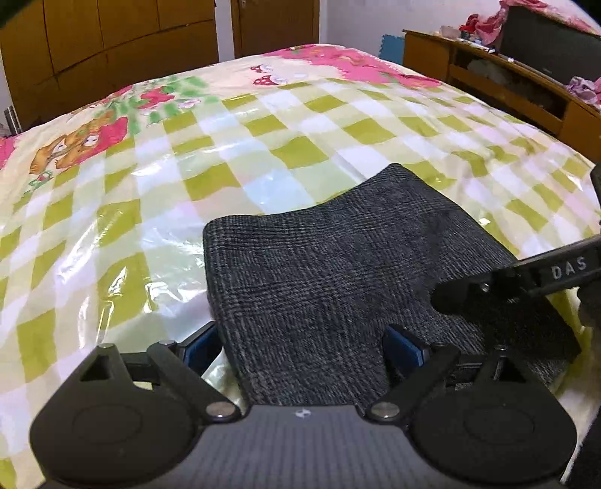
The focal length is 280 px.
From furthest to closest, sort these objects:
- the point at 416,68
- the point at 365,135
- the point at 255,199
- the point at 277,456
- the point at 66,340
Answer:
the point at 416,68
the point at 365,135
the point at 255,199
the point at 66,340
the point at 277,456

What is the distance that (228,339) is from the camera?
129 millimetres

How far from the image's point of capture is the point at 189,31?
1.349 meters

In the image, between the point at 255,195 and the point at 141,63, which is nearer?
the point at 255,195

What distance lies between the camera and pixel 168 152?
0.326 meters

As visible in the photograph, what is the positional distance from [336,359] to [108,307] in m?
0.173

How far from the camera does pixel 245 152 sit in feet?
1.033

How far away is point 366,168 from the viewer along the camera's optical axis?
0.289 m

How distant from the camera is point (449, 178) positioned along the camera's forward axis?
0.928 feet

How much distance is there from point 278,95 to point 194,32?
69.53 inches

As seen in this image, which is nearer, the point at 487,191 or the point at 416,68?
the point at 487,191

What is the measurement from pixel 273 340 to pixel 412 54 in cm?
160.6

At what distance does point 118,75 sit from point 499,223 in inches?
86.66

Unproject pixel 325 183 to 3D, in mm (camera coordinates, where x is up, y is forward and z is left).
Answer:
(77, 276, -25)

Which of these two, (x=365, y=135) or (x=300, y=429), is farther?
(x=365, y=135)

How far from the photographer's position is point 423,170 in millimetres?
289

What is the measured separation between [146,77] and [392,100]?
189.9cm

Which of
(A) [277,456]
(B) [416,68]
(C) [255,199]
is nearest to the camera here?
(A) [277,456]

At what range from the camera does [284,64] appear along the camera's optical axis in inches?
25.19

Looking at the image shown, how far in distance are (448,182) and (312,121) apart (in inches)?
8.01

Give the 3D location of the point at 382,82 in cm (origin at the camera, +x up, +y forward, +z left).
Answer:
(42.2, 55.2, -19.5)

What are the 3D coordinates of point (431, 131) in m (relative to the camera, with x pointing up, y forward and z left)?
(0.199, 0.367, -0.203)

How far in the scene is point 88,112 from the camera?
0.607m
